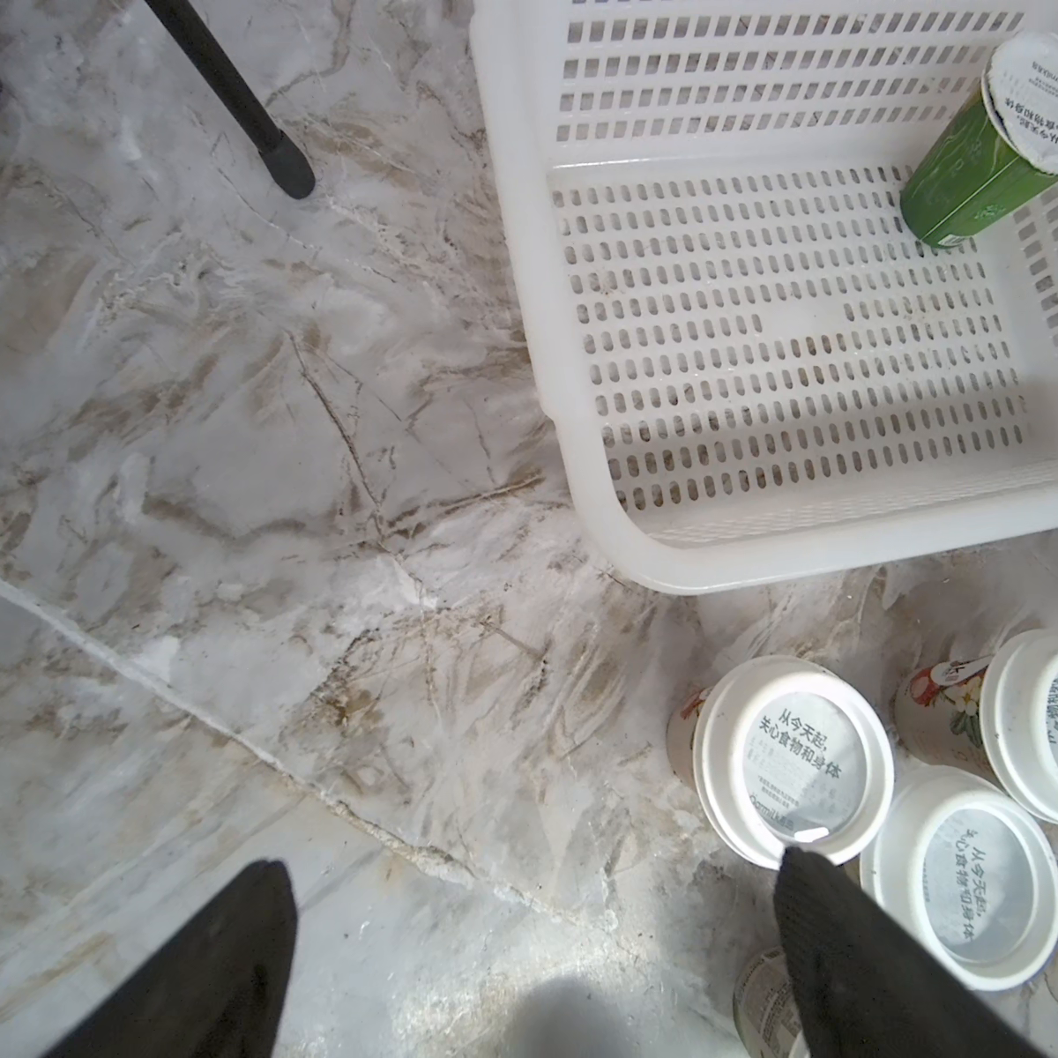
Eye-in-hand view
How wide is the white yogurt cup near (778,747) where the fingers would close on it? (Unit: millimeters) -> 69 mm
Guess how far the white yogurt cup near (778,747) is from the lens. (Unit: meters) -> 0.215 m
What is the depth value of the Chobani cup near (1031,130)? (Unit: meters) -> 0.271 m
